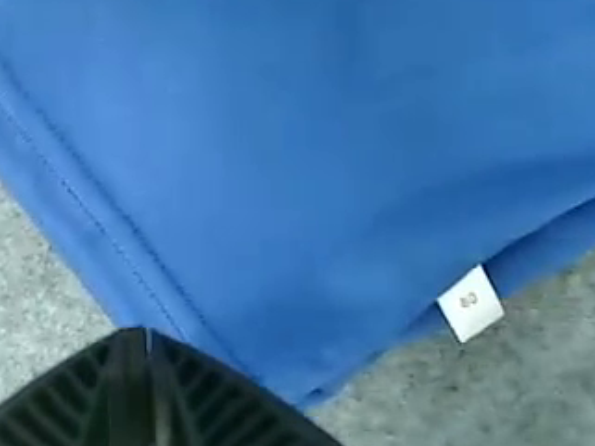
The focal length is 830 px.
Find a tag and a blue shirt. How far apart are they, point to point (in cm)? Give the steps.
Tag: pixel (469, 306), depth: about 22.8 cm
Blue shirt: pixel (386, 43), depth: about 21.5 cm
Gap in the image plane: about 7.4 cm
Depth gap = 22.8 - 21.5 = 1.3 cm
Total distance = sqrt(gap in the image plane^2 + depth gap^2) = sqrt(7.4^2 + 1.3^2) = 7.5 cm
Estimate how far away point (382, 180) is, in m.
0.222
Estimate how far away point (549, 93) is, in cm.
21.5
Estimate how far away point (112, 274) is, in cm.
23.3
